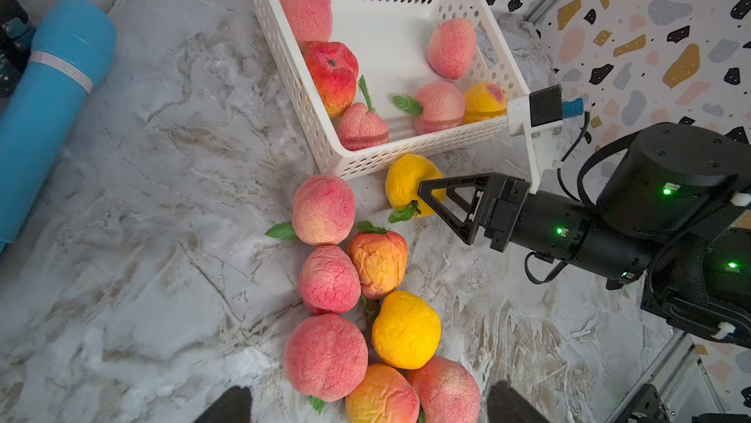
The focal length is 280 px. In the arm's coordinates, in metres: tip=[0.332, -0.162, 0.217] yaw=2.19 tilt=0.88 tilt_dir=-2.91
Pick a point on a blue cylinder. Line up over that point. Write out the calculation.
Blue cylinder: at (42, 122)
Where the gripper would land: (293, 365)
Gap right in the image ~ -0.202 m
Gap up in the image ~ 0.170 m
Image right, in the arm's axes = (cos(yaw), sin(yaw)) = (cos(2.19), sin(2.19)) = (-0.580, 0.814)
Image up, in the arm's axes = (-sin(yaw), cos(yaw)) = (-0.814, -0.580)
Move = gap right * image right + gap up * image up = -0.202 * (-0.580, 0.814) + 0.170 * (-0.814, -0.580) = (-0.021, -0.263) m
Target = tip + move = (0.332, -0.162) + (-0.021, -0.263) = (0.311, -0.425) m
Distance to move = sqrt((-0.021)**2 + (-0.263)**2) = 0.264 m
Lined up before the move (within 0.02 m)? 0.264 >= 0.02, so no
